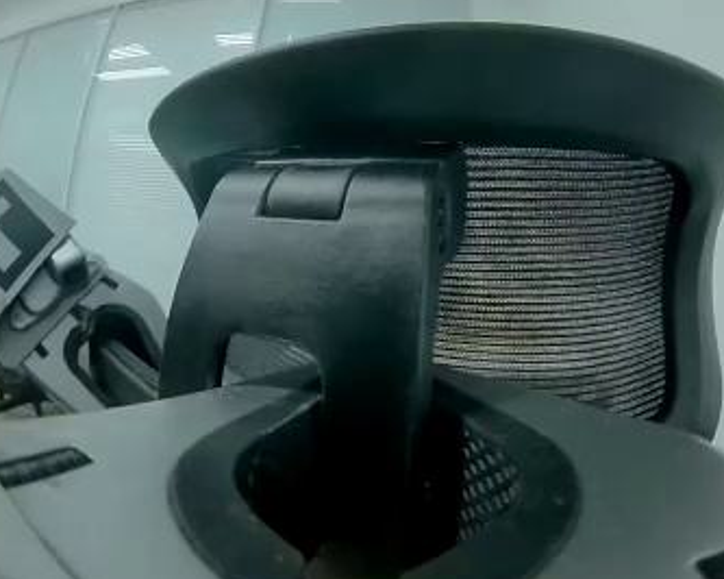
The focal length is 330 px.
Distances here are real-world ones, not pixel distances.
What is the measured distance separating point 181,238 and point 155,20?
4.187 feet

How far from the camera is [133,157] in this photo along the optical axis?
143.8 cm

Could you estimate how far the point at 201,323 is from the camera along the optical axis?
92 millimetres

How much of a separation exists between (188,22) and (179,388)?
2.05m

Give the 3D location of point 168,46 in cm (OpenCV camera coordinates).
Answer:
(-109.6, -121.9, 131.9)

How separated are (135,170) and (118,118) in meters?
0.34

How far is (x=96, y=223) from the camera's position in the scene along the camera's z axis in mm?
1523

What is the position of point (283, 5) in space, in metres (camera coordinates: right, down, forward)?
(-0.438, -1.389, 1.233)

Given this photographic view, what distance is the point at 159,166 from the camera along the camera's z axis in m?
1.43

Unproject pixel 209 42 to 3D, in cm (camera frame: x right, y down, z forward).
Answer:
(-82.9, -120.6, 129.7)

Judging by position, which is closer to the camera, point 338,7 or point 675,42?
point 675,42

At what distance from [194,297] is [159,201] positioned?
1716mm

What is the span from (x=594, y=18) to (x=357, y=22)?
1073 mm

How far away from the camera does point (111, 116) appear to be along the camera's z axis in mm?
1413

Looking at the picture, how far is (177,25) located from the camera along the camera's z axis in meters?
1.29

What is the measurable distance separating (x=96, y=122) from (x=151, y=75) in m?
0.43

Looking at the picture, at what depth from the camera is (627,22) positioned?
0.53 metres

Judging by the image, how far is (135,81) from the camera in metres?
1.37

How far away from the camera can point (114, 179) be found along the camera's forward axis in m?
1.47
